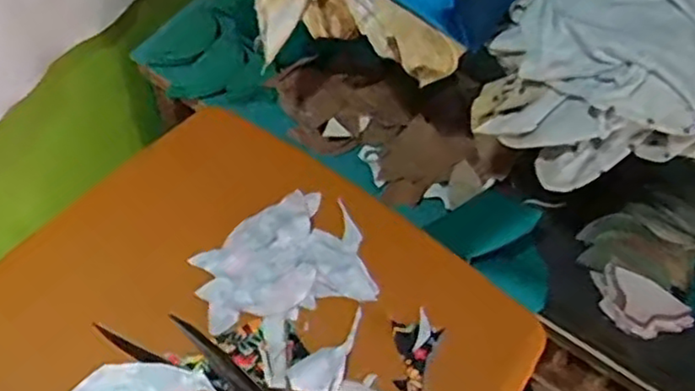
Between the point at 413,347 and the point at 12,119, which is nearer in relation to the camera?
the point at 413,347

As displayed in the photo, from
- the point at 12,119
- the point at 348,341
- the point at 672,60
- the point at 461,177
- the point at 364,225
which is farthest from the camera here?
the point at 12,119

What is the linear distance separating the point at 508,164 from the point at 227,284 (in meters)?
0.38

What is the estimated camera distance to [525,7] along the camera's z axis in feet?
2.03

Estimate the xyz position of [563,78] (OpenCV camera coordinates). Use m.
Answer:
(0.188, -0.102, 0.592)

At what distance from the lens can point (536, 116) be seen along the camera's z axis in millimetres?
632

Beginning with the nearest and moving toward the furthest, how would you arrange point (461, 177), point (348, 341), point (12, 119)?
point (348, 341), point (461, 177), point (12, 119)

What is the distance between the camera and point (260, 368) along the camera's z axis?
24.20 inches

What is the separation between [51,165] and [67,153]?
3.1 centimetres

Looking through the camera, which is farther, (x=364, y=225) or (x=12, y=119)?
(x=12, y=119)

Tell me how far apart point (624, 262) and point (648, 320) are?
0.242 feet

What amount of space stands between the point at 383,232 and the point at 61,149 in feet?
1.93

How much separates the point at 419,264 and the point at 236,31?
0.48 metres

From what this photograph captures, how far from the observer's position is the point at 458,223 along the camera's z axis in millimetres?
844

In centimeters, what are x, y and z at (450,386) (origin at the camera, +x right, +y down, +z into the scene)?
(9.7, 18.0, 62.8)

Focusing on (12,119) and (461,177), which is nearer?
(461,177)

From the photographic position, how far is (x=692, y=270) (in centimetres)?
77.8

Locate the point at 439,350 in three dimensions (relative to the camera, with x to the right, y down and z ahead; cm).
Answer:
(8.9, 15.0, 64.5)

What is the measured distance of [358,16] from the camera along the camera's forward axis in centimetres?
67.2

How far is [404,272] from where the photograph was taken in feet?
2.22

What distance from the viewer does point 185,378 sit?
29.5 cm

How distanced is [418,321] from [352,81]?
1.345 ft

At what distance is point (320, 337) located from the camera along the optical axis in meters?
0.64
